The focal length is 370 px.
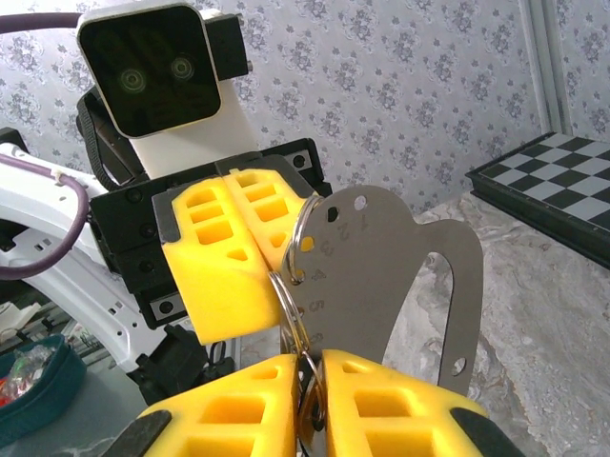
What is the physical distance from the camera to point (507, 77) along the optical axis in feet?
2.336

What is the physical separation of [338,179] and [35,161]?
1.675ft

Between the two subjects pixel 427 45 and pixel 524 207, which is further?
pixel 427 45

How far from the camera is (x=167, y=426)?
2.37 inches

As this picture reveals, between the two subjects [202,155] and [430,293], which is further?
[430,293]

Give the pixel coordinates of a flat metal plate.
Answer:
(370,269)

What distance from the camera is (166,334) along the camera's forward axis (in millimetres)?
459

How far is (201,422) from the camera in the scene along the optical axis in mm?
63

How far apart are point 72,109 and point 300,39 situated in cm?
41.3

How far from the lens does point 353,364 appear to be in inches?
3.25

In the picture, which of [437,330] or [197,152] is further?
[437,330]

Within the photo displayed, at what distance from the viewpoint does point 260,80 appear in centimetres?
65.3

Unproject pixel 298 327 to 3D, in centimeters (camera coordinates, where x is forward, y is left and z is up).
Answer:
(9.2, 0.2, -2.4)

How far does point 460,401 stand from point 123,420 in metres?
0.684

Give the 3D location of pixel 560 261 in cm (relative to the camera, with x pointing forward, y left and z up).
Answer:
(48.1, -33.2, -4.2)

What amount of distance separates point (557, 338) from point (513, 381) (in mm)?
71

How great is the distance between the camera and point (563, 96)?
709 mm

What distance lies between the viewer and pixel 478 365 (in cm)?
41.0
